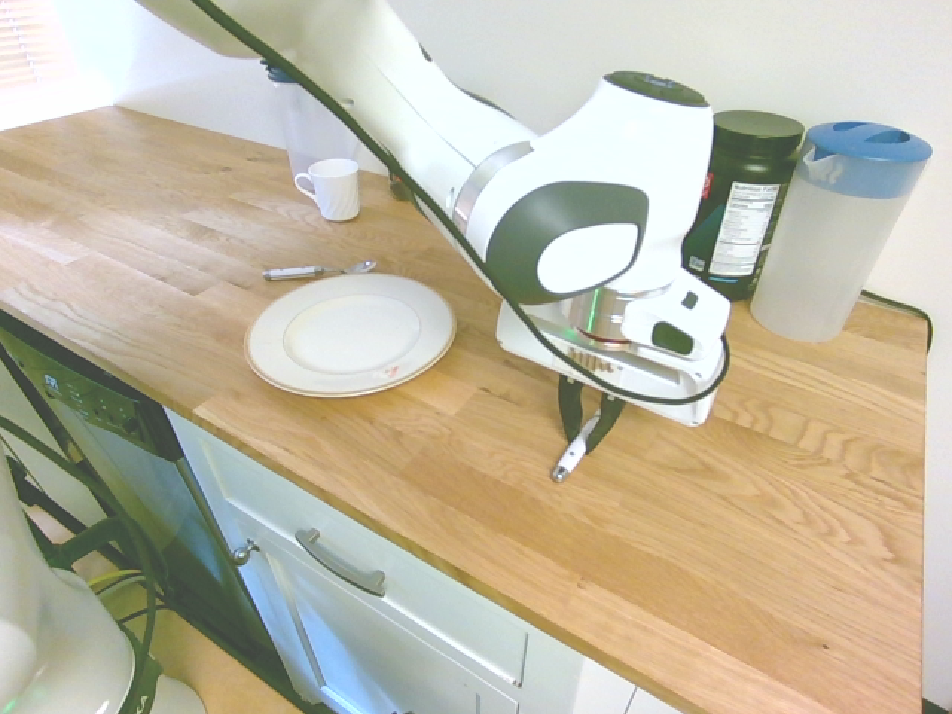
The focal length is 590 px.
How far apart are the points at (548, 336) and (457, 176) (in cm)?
18.7
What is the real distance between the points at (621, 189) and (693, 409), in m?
0.207
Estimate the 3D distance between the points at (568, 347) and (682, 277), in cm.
10.8
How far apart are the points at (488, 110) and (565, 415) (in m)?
0.289
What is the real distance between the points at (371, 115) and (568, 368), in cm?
26.6
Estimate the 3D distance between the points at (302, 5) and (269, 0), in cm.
1.4
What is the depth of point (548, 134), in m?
0.352
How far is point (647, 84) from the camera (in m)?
0.343
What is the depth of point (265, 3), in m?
0.210
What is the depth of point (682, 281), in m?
0.448
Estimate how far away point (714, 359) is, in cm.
44.1
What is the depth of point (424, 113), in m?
0.385
